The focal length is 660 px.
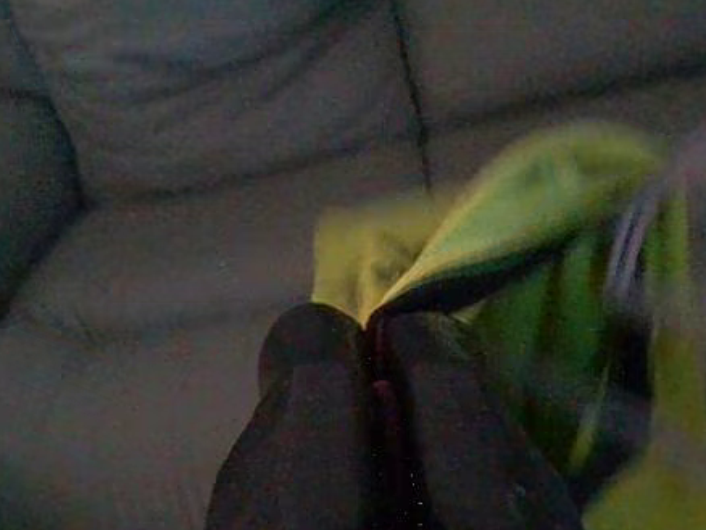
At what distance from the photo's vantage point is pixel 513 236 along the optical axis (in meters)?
0.108

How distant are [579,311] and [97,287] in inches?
28.68

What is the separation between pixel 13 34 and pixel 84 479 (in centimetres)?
69.5

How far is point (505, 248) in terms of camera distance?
10.6cm

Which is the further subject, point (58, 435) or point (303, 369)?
point (58, 435)

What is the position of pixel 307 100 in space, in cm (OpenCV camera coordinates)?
(-6.2, -21.8, 87.9)

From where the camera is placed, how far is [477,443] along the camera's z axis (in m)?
0.063

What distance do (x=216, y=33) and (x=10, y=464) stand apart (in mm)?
574

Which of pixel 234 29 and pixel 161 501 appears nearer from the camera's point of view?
pixel 161 501

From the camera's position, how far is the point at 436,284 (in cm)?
9.9

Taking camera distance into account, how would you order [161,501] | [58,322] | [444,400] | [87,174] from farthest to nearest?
[87,174] → [58,322] → [161,501] → [444,400]

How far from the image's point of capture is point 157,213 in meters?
0.873

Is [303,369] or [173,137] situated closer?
[303,369]

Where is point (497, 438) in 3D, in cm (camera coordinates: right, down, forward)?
(1.4, 1.7, 6.4)

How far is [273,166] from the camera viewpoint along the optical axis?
0.888m

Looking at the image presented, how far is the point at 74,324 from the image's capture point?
2.385 feet

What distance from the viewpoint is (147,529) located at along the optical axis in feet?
1.821

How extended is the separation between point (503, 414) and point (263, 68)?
0.860 metres

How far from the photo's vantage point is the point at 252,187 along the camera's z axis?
87.1 centimetres

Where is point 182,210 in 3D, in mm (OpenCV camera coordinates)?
(-227, -72, 865)

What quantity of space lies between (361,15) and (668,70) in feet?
1.303

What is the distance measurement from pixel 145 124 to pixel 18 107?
20.9 cm

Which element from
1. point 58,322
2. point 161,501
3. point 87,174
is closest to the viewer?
point 161,501
